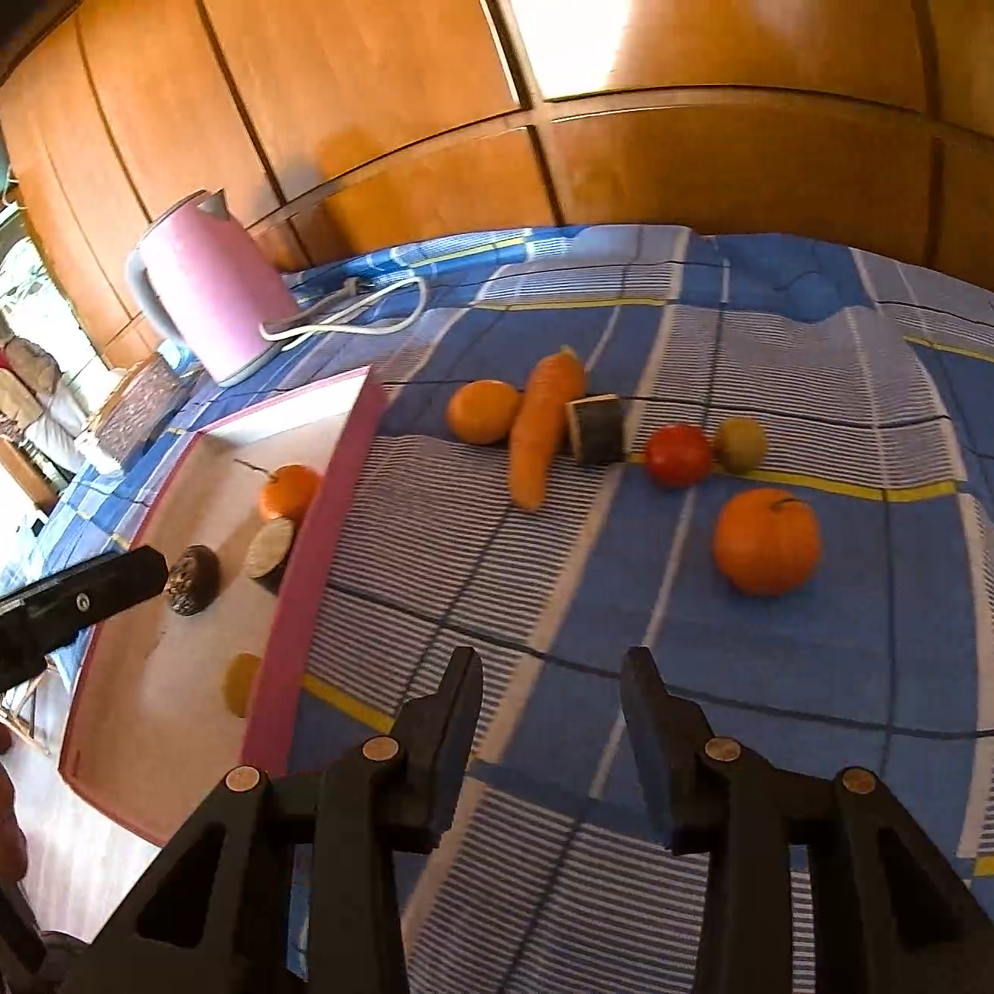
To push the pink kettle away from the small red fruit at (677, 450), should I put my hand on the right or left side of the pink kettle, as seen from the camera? right
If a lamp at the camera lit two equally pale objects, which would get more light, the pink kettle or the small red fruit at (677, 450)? the small red fruit
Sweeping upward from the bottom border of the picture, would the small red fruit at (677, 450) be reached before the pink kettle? yes
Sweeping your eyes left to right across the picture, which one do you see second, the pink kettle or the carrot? the carrot
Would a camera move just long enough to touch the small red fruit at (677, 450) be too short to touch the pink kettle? yes
